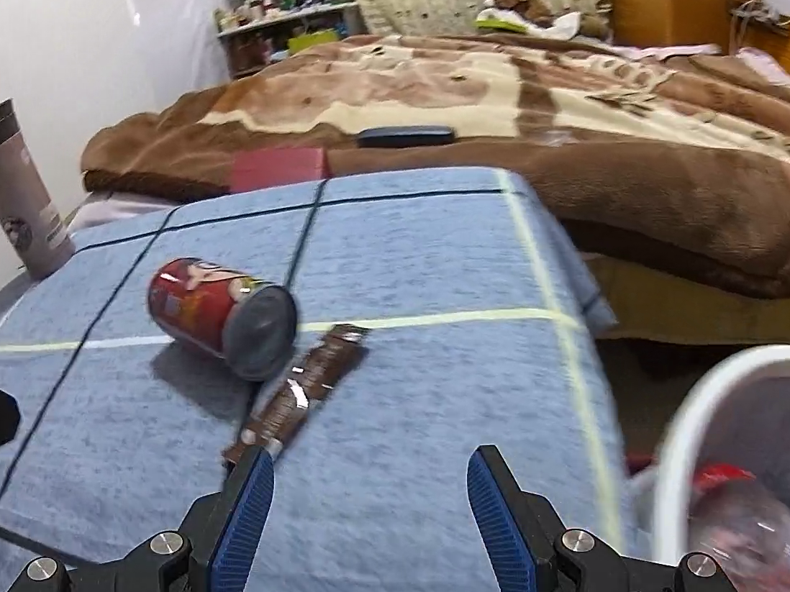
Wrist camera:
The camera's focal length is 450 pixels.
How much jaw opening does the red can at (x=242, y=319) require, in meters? about 0.04 m
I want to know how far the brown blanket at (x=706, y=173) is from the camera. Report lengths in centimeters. about 41 cm
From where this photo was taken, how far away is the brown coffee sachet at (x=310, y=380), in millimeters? about 214 mm
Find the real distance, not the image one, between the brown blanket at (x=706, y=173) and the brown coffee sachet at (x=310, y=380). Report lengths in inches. about 22 in
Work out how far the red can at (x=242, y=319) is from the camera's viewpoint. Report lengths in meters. about 0.20 m
